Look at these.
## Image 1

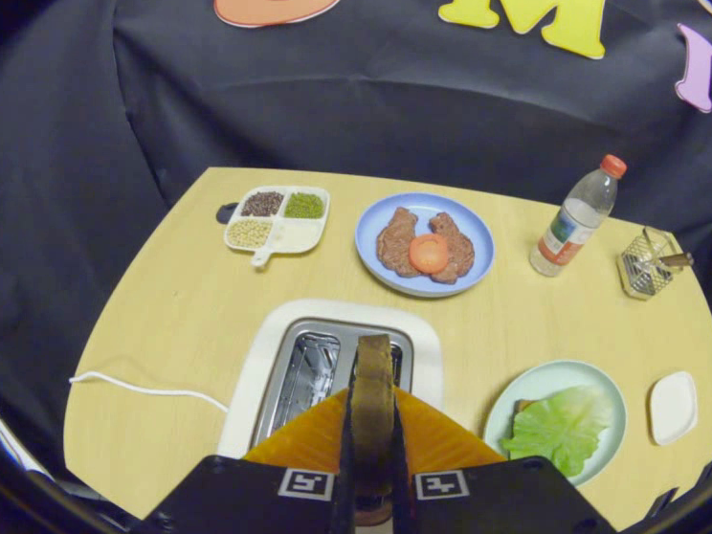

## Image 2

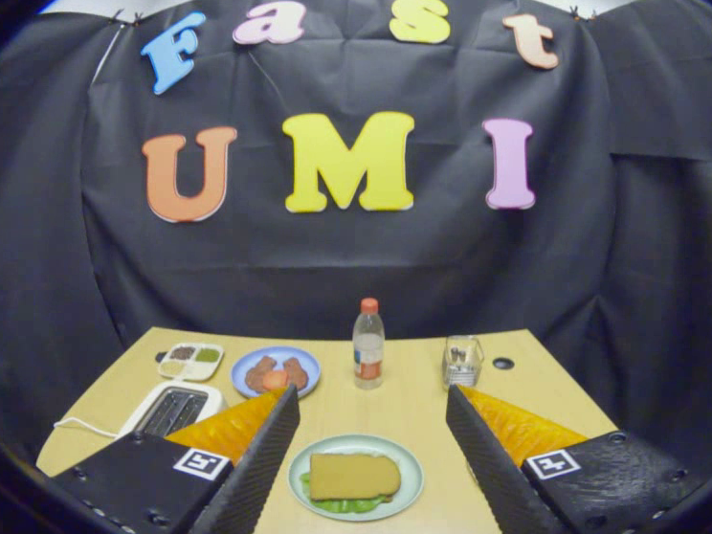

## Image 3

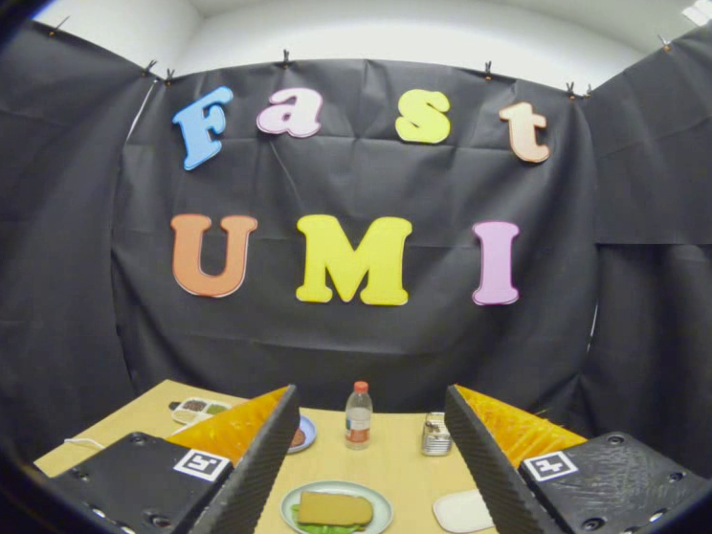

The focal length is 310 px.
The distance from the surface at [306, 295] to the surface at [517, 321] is twenty-eight inches.
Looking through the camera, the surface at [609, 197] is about thirty-one inches away.
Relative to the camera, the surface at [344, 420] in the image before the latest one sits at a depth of twenty-one inches.
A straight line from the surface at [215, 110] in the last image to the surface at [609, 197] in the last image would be fifty-eight inches long.
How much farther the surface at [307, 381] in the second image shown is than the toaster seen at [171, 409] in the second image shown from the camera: eleven inches.
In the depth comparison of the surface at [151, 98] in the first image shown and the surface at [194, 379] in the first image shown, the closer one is the surface at [194, 379] in the first image shown.
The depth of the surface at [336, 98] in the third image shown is thirty-seven inches.
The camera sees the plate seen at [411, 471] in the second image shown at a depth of fourteen inches.
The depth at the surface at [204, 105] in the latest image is thirty-seven inches.
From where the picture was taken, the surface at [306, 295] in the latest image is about thirty-eight inches away.
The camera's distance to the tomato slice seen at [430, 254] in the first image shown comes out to sixteen inches.
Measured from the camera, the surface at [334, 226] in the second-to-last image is thirty-three inches away.
